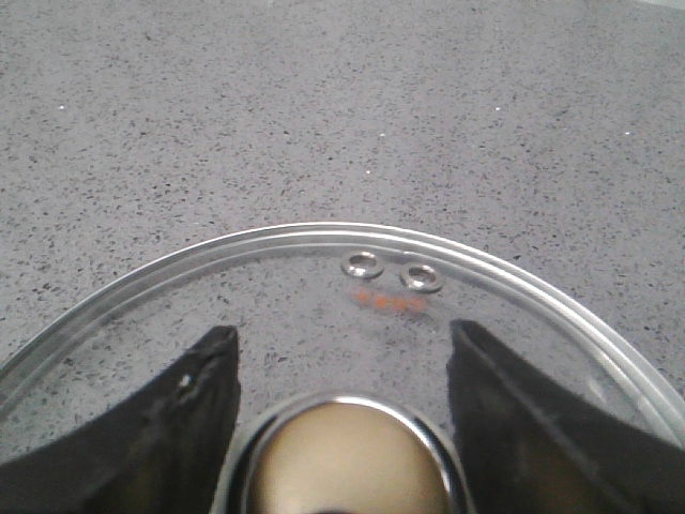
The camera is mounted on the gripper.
Prompt: How far away does the spot at pixel <485, 369> sit from the point where this was shot? Tell me briefly.
Response: Roughly 0.097 m from the viewpoint.

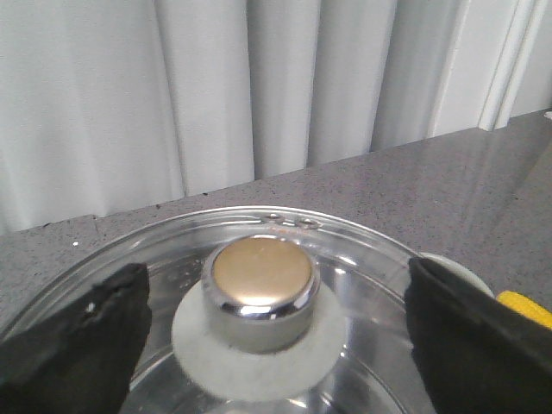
Prompt: How far away does the spot at pixel <172, 45> sit from the point where this was shot? Tell me briefly.
Response: Roughly 0.484 m from the viewpoint.

